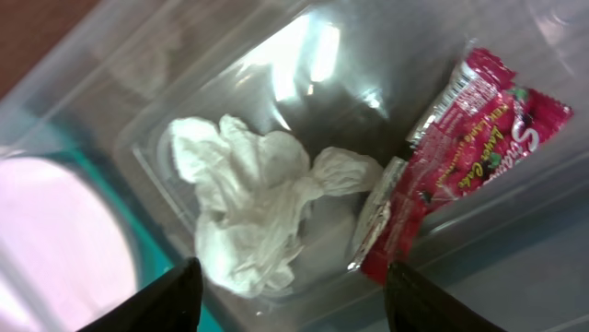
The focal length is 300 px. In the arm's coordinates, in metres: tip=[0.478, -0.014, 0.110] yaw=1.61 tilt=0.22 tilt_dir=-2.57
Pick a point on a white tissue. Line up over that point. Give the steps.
White tissue: at (246, 167)
Going straight down, the gripper lands at: (308, 188)
Offset right in the image ~ -0.040 m
Offset up in the image ~ 0.011 m
Image right, in the arm's axes = (cos(yaw), sin(yaw)) = (cos(1.61), sin(1.61)) = (-0.039, 0.999)
Image up, in the arm's axes = (-sin(yaw), cos(yaw)) = (-0.999, -0.039)
Move = offset right * image right + offset up * image up = -0.040 * (-0.039, 0.999) + 0.011 * (-0.999, -0.039) = (-0.009, -0.040) m
Target = tip + move = (0.478, -0.014) + (-0.009, -0.040) = (0.469, -0.054) m
Length of the move = sqrt((-0.009)**2 + (-0.040)**2) = 0.041 m
Lined up before moving (within 0.02 m)? 0.041 >= 0.02, so no
